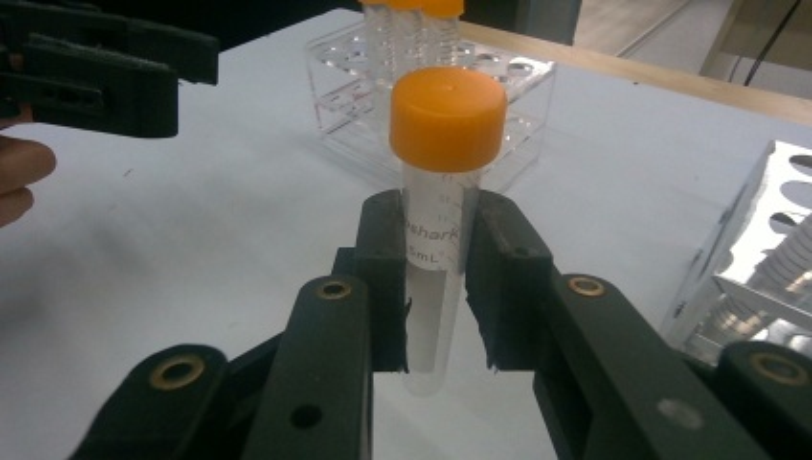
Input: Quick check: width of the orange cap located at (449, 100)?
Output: 18 mm
